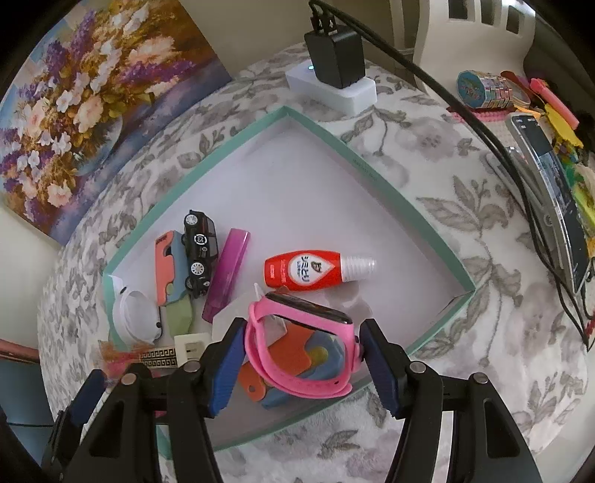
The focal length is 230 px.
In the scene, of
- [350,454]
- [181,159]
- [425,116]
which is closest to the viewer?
[350,454]

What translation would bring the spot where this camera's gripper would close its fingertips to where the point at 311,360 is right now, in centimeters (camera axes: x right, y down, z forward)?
(0.5, 2.4, 0.2)

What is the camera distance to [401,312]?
14.3cm

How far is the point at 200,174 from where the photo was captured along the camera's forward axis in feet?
0.67

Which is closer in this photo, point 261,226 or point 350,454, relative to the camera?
point 350,454

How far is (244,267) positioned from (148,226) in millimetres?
133

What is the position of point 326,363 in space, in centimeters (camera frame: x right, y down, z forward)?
(1.5, 6.3, 13.0)

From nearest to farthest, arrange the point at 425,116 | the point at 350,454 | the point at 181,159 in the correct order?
the point at 350,454 < the point at 425,116 < the point at 181,159

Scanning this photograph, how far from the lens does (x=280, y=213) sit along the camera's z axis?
0.19 metres

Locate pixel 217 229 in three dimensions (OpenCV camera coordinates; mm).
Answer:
(-78, -29, 200)

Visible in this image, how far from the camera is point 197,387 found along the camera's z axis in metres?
0.07

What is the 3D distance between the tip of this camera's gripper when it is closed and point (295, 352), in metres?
0.02

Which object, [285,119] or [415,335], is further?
[285,119]

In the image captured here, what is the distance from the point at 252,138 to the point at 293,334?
187 millimetres

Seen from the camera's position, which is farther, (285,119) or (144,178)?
(144,178)

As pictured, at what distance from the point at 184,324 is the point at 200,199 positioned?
0.13 metres

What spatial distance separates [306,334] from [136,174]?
0.37 m

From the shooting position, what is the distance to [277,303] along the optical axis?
0.11m

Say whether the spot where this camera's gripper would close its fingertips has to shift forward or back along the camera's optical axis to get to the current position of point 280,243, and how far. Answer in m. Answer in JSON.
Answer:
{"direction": "forward", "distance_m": 0.050}

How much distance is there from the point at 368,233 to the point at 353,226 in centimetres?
1.3

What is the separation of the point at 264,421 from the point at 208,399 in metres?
0.11

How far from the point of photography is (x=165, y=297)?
0.17m

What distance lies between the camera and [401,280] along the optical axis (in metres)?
0.15

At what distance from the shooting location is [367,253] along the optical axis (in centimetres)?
15.9

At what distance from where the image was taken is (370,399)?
0.13 meters

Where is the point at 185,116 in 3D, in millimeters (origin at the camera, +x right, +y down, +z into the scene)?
(-203, -254, 299)

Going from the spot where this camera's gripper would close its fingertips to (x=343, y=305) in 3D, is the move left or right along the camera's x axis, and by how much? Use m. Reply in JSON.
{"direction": "right", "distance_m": 0.028}
